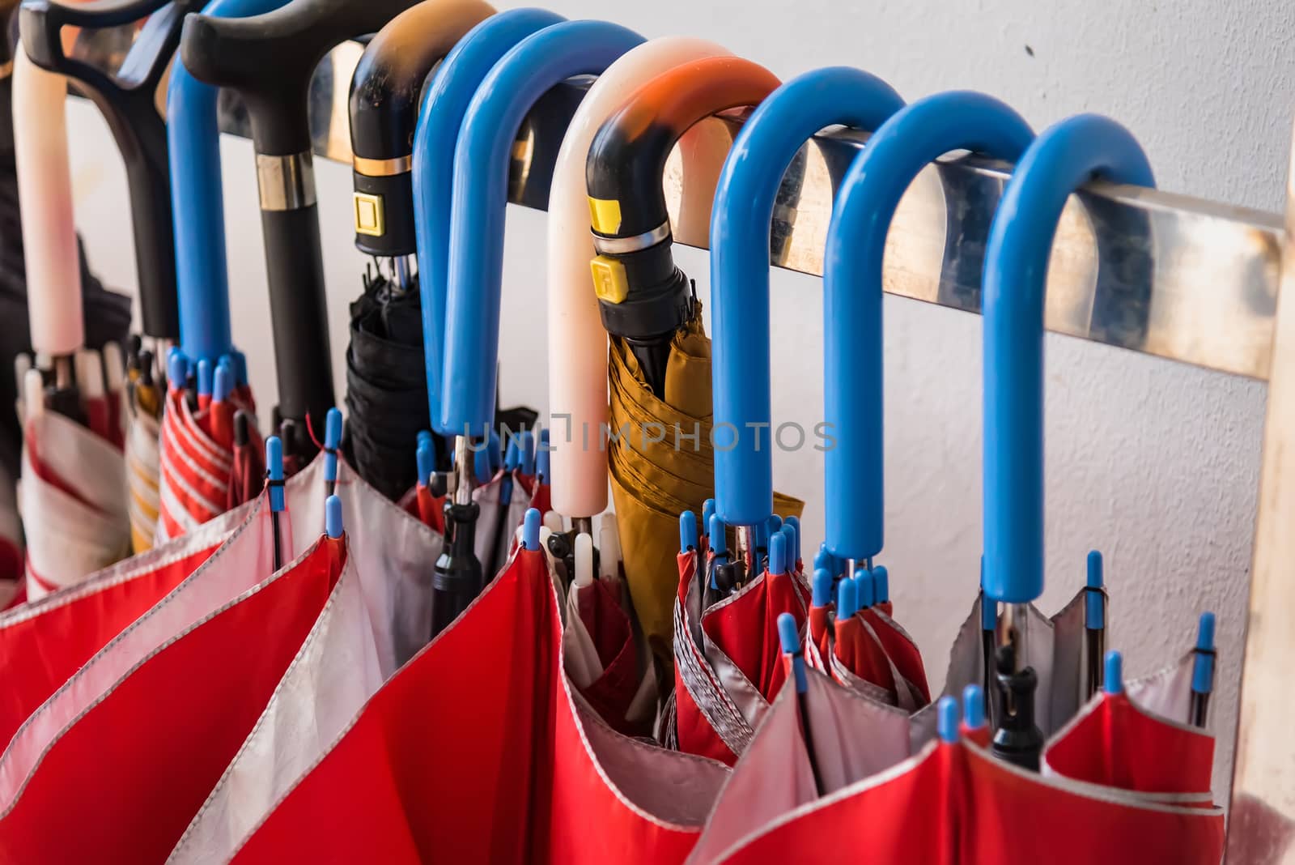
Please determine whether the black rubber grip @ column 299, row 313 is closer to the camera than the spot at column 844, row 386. No.
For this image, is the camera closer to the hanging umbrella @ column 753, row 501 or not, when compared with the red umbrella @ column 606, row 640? Yes.
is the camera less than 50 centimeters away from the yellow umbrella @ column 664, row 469 No.
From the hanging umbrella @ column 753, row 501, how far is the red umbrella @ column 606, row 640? roughly 140 millimeters
